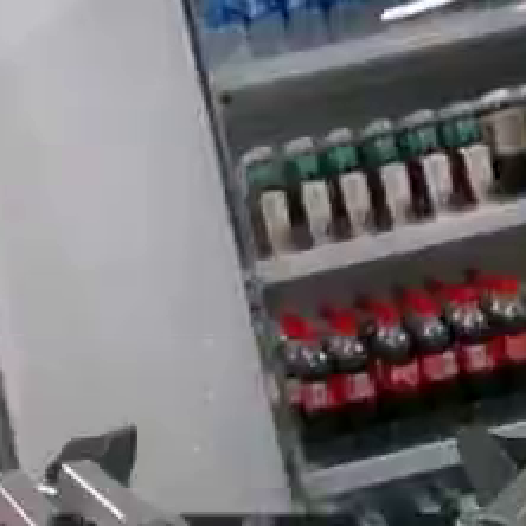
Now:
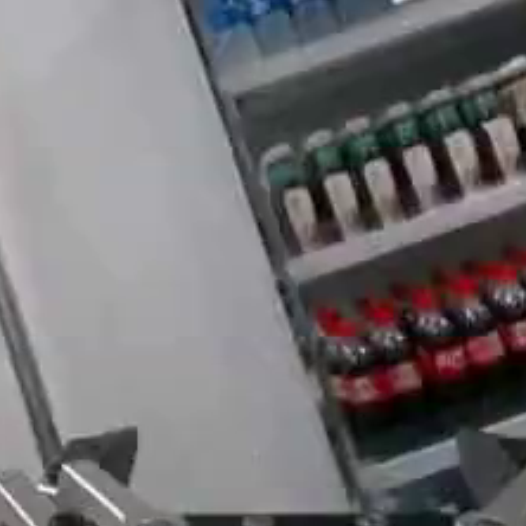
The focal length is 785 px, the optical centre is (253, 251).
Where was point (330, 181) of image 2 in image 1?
[307, 187]
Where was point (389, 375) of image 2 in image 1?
[345, 384]
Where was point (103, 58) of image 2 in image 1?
[93, 40]
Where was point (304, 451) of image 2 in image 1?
[250, 450]
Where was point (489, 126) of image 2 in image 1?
[466, 152]
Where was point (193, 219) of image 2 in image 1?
[165, 210]
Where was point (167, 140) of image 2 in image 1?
[148, 129]
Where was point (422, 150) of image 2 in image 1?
[399, 168]
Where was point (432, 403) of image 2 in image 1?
[381, 416]
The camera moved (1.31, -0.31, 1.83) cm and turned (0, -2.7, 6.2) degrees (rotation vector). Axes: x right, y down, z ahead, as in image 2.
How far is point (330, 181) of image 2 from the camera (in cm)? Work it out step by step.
In image 1: (307, 187)
Lens distortion: small
Without the rotation = (307, 187) rotated by (0, 2.7, -6.2) degrees = (337, 179)
Shift in x = 337 - 330 = 7 px, too small to triangulate
Depth by eye ~ 131.3 cm
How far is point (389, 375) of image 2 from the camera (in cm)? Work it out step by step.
In image 1: (345, 384)
Lens distortion: small
Without the rotation = (345, 384) rotated by (0, 2.7, -6.2) degrees = (397, 372)
Shift in x = 397 - 389 = 8 px, too small to triangulate
Depth by eye ~ 127.1 cm
